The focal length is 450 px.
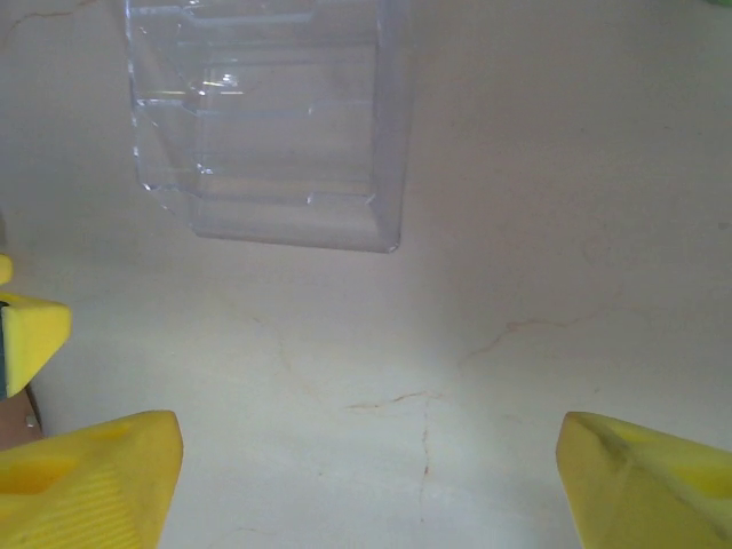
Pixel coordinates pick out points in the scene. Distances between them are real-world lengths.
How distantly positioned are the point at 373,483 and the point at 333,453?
0.075 feet

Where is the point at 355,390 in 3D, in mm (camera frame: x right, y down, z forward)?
(-4, 54, 210)

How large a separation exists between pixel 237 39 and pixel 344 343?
160mm

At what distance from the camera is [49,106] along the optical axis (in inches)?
9.98

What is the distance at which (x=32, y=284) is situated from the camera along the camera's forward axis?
0.26 metres

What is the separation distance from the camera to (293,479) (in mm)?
219

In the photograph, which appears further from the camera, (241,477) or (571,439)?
(241,477)

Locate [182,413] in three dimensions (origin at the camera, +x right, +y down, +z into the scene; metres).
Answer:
(-0.095, 0.073, 0.234)

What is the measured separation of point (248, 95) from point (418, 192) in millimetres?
99

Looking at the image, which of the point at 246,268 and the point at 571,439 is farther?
the point at 246,268

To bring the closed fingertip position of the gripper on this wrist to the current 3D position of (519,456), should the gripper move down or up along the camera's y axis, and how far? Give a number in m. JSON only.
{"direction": "down", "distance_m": 0.044}

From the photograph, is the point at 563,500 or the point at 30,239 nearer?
the point at 563,500

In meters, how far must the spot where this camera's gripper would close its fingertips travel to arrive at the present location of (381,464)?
0.13

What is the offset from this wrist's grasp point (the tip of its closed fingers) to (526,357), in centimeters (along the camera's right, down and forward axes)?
(6.7, 0.1, 9.6)

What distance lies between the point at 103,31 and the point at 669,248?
11.71 inches

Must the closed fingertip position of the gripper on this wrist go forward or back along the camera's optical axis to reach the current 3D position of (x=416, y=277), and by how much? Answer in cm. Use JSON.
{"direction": "forward", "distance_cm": 10.7}

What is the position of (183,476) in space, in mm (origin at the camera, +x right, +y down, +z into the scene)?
(-95, 106, 235)

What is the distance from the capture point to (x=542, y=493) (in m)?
0.19

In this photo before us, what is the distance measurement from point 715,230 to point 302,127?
7.01 inches

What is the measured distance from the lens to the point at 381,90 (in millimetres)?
204

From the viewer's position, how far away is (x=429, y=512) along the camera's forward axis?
0.662ft

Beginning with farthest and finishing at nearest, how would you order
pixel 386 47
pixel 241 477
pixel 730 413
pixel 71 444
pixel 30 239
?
pixel 30 239 → pixel 241 477 → pixel 386 47 → pixel 730 413 → pixel 71 444

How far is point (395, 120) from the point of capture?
20.3 centimetres

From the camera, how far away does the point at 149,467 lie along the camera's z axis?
8.2 cm

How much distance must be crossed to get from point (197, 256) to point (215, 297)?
0.077ft

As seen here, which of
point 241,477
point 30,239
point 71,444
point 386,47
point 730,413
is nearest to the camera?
point 71,444

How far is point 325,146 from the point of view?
0.21 m
